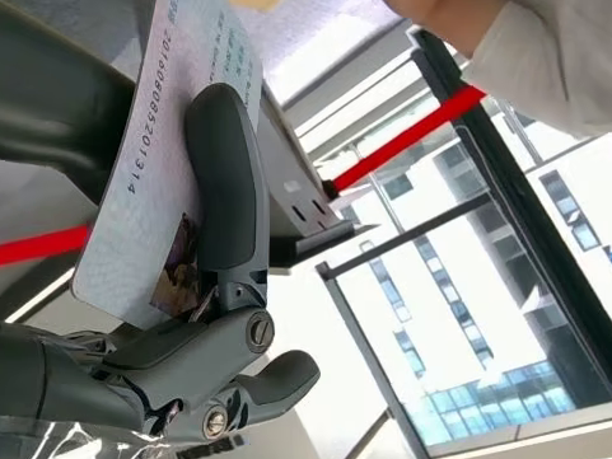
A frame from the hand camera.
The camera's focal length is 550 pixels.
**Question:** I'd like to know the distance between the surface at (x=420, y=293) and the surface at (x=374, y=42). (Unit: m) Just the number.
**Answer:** 1.85

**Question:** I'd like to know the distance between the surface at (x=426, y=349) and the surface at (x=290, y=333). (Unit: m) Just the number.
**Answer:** 1.23

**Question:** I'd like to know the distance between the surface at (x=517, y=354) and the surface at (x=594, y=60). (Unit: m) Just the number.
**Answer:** 3.63

